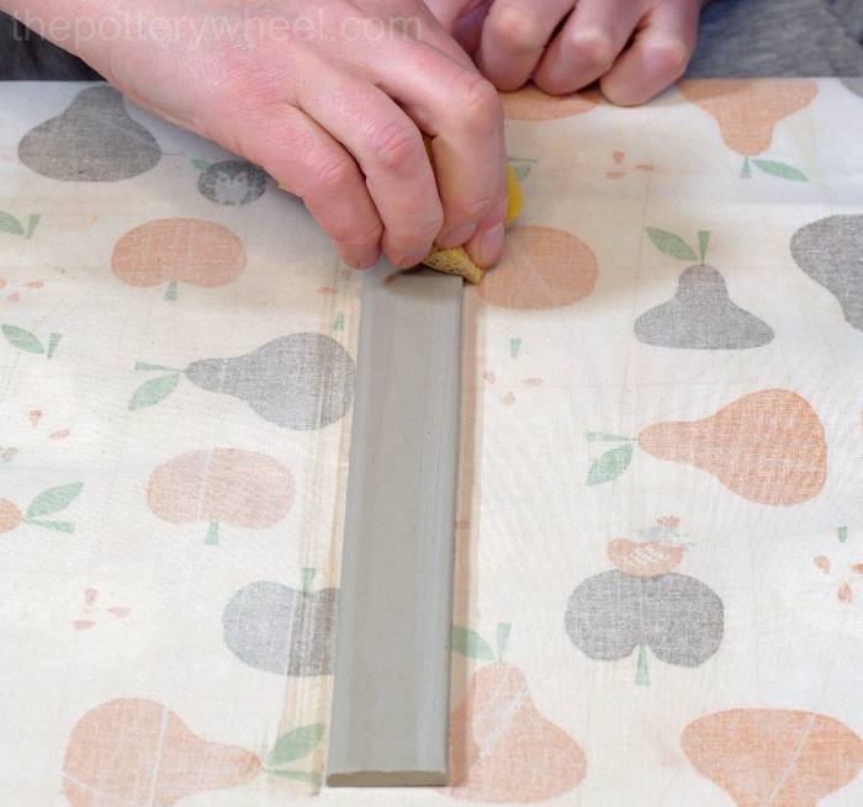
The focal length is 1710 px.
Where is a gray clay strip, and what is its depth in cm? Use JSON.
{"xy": [397, 537], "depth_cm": 50.3}
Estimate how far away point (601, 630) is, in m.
0.489
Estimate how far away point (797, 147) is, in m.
0.618
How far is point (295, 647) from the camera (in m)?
0.487
